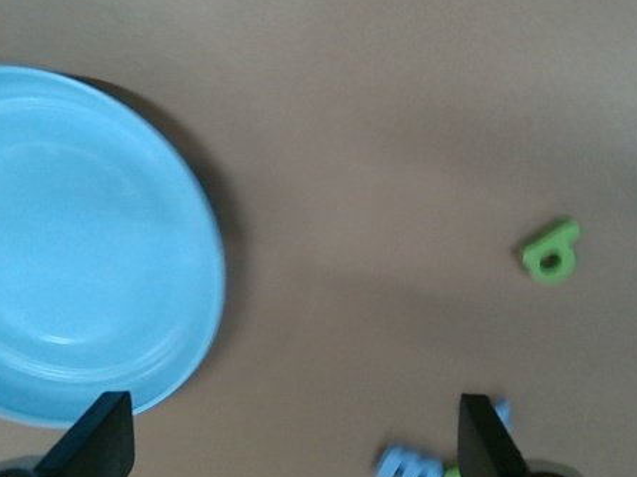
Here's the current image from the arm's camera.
The blue plate at x=26, y=239 doesn't move. Which way, right or left, does the green letter need to travel in the image to reach it?
left
To move away from the green letter, should the gripper go up or down in the image?
down
